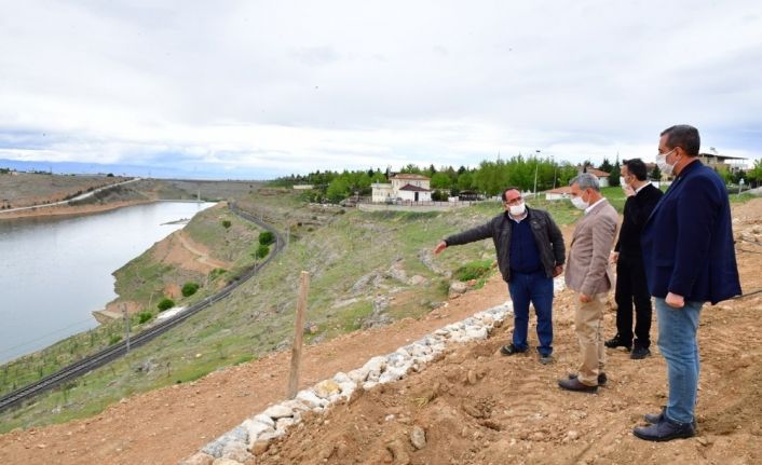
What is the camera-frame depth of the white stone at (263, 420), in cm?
576.6
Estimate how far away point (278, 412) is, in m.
5.961
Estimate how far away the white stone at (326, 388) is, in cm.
662.9
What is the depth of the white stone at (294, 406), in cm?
614.6
